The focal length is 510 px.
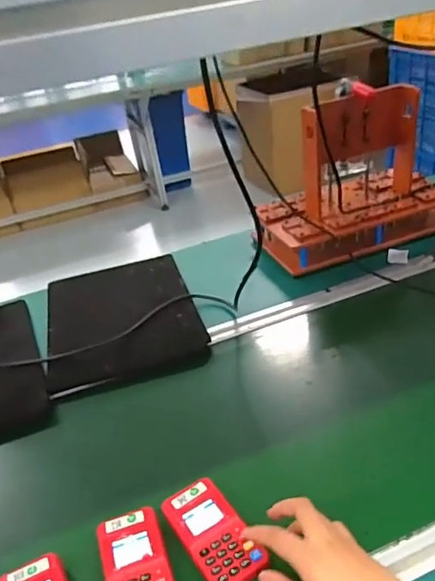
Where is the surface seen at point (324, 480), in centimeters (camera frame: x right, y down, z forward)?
(14.7, 26.2, 66.8)

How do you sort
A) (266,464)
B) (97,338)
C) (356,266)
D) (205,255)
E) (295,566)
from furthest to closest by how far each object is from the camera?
(205,255) → (356,266) → (97,338) → (266,464) → (295,566)

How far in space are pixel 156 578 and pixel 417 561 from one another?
0.824 ft

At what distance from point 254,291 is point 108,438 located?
361 millimetres

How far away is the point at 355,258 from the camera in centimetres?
94.2

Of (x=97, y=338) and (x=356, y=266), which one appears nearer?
(x=97, y=338)

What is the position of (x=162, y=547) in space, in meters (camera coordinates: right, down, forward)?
(-0.056, 0.255, 0.479)

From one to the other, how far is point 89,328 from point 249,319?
263 mm

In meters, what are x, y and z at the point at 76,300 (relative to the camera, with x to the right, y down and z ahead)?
(-0.253, 0.022, 0.936)

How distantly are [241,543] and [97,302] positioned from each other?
0.551 m

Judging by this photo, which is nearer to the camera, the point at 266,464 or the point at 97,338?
the point at 266,464

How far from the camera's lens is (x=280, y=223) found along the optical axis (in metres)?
0.957

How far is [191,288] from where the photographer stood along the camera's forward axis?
3.443 ft

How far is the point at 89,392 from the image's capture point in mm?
728

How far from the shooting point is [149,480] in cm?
69.9

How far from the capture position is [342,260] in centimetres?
93.6

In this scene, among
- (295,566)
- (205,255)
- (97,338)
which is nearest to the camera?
(295,566)

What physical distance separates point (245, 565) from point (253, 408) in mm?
266

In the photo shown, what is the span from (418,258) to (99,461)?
64.5cm

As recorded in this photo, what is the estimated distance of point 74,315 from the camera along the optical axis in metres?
0.894

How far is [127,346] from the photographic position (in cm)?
78.6

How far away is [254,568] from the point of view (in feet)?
1.479

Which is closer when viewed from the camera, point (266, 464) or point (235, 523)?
point (235, 523)
